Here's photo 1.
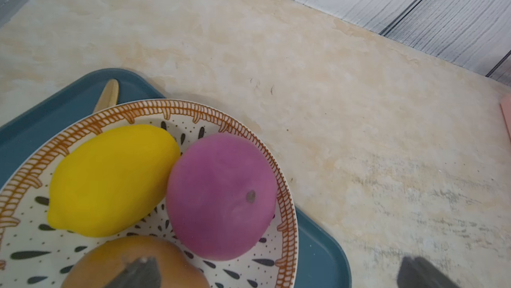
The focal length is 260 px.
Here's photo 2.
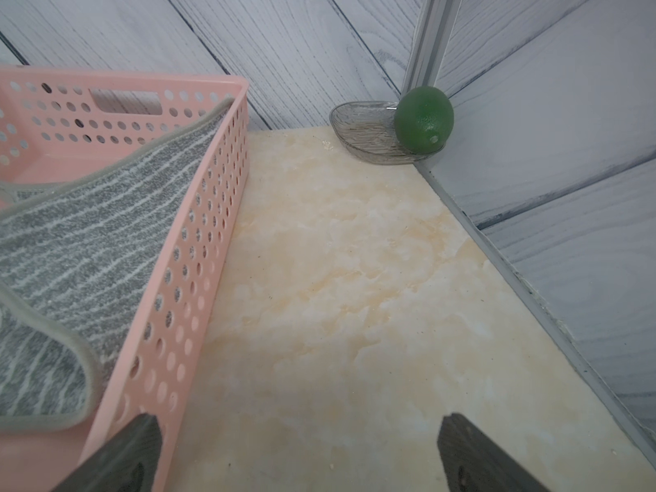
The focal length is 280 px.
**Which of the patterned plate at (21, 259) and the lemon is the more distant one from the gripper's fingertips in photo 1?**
patterned plate

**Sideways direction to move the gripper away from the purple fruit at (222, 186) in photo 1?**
right

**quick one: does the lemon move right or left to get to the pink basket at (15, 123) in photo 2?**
left

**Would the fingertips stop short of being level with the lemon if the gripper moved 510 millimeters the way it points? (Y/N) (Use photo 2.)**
N

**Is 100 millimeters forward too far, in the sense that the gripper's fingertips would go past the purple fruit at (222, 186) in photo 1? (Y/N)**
Y

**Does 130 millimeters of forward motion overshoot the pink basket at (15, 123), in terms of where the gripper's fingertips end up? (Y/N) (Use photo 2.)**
N

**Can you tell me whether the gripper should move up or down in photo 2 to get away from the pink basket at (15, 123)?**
down

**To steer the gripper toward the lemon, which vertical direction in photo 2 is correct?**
up

